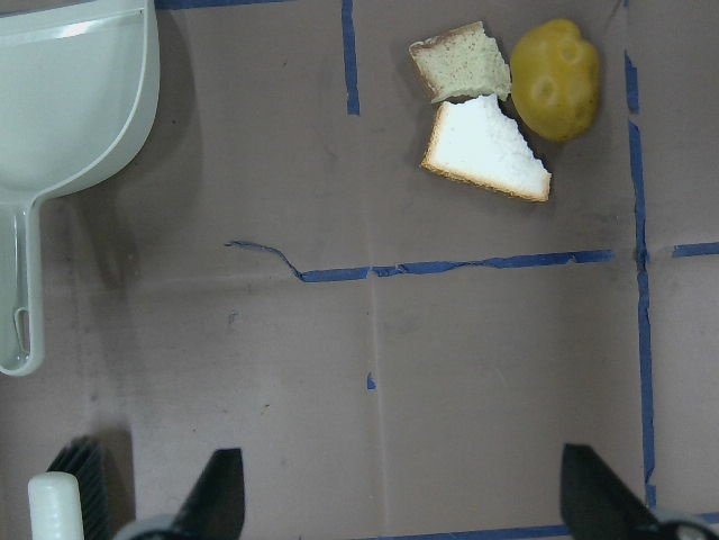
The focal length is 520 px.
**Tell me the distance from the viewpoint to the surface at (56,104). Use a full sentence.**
Looking through the camera, the surface at (56,104) is about 44.1cm away.

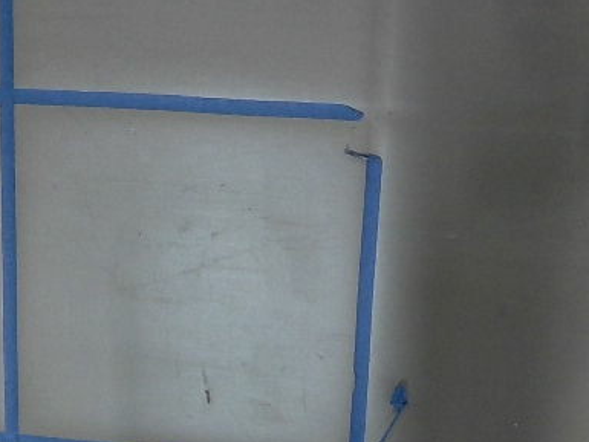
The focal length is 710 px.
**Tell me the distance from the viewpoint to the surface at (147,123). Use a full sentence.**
Looking through the camera, the surface at (147,123) is about 46.0cm away.

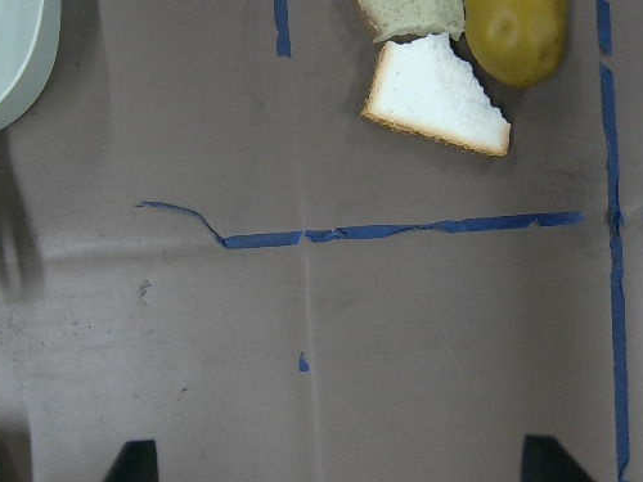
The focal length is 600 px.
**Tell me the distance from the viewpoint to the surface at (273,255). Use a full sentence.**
Looking through the camera, the surface at (273,255) is about 44.7cm away.

